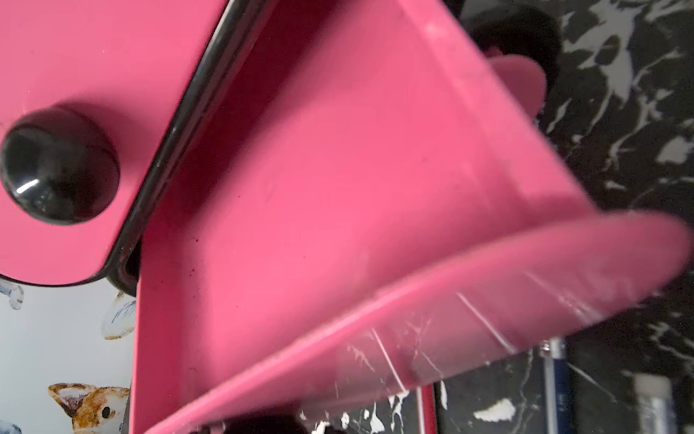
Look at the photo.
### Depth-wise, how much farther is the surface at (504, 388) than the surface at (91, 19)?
I'd say 7 centimeters.

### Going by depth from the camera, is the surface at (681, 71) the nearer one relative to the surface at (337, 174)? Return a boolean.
False

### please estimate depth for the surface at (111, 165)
It's about 10 centimeters away.

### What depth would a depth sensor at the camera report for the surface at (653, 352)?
I'd say 13 centimeters.

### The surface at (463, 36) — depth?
Close to 7 centimeters.

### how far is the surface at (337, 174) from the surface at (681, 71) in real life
Around 11 centimeters, point to point.

